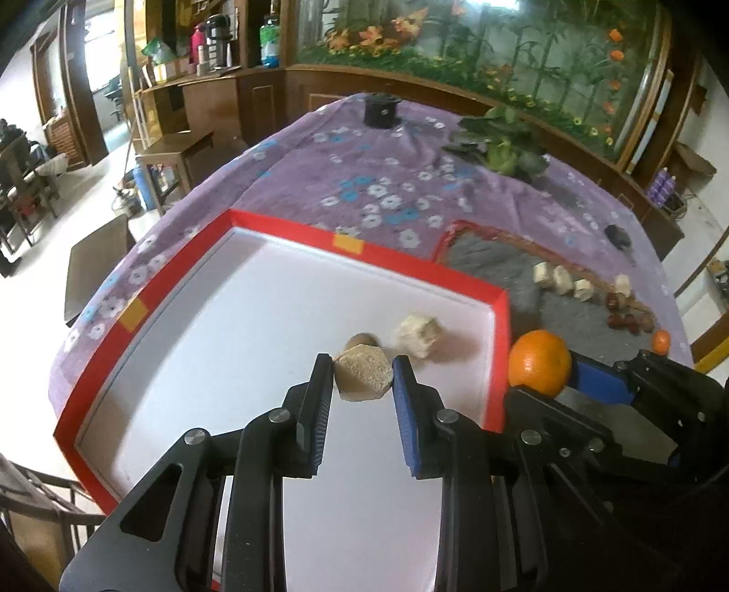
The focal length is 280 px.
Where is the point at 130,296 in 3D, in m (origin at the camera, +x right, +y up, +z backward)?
(-0.216, 0.001, -0.197)

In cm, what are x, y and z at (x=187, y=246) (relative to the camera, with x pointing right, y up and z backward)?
(-14.9, 4.4, -20.4)

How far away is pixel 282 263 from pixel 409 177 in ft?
0.73

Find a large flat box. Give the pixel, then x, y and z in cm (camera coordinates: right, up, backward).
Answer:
(437, 269), at (5.9, 2.2, -21.2)

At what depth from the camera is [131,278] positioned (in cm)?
20.3

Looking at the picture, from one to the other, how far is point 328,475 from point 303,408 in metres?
0.09

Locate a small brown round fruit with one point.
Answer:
(359,340)

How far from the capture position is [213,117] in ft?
3.74

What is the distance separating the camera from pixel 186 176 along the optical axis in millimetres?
1006

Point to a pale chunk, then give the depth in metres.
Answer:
(417, 334), 0.172 metres

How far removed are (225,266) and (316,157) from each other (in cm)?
22.5

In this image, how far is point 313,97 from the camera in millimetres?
1135

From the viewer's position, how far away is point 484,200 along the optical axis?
344mm

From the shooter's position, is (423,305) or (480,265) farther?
(480,265)

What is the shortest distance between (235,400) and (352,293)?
0.387 feet

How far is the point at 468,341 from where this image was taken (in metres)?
0.20

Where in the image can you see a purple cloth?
(364, 181)

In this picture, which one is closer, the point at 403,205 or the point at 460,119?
the point at 403,205

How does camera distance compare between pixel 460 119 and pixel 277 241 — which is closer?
pixel 277 241

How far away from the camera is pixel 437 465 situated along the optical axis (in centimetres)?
6.5

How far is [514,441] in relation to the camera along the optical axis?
0.217 ft
